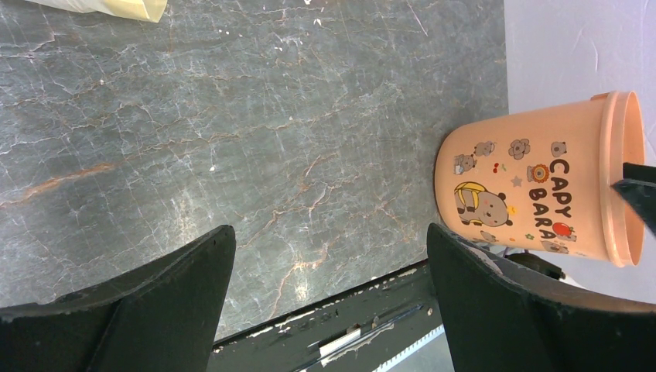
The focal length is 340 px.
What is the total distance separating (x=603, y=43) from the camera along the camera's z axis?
0.683 metres

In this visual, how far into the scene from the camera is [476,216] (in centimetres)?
51.1

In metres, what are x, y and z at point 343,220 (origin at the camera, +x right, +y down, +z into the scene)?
(0.012, 0.042, 0.421)

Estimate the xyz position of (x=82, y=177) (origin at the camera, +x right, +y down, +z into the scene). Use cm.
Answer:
(-18.5, -0.7, 24.3)

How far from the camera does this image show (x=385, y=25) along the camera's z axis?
0.480 metres

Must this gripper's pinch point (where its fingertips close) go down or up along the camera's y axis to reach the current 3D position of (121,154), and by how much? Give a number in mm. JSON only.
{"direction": "up", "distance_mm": 44}

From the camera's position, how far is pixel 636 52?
65.0 centimetres

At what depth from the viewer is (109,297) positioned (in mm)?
72

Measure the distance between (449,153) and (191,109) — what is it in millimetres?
400

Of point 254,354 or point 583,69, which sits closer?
point 254,354

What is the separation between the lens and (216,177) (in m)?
0.312

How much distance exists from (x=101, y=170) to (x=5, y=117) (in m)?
0.061

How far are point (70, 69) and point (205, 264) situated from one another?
0.733 ft

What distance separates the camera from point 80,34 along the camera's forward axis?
243 millimetres

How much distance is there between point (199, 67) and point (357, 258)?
0.941ft

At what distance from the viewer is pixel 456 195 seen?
527mm

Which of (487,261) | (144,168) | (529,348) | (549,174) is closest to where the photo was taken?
(529,348)

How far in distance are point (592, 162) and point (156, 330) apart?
463mm

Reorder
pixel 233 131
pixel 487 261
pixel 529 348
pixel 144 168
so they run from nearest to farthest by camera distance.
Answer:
pixel 529 348 → pixel 487 261 → pixel 144 168 → pixel 233 131

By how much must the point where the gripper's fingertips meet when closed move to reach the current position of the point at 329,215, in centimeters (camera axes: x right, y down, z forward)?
(-0.2, 1.6, 25.7)

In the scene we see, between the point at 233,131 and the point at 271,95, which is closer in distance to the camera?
the point at 233,131

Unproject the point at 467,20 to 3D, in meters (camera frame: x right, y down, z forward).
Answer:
(0.266, -0.329, 0.655)

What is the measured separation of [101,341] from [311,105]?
1.143 feet

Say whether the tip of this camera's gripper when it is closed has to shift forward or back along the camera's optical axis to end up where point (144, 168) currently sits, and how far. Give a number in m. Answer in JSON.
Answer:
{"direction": "forward", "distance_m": 0.122}

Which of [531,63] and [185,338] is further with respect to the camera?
[531,63]

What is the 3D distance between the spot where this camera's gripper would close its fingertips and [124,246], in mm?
199

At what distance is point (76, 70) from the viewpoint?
241 millimetres
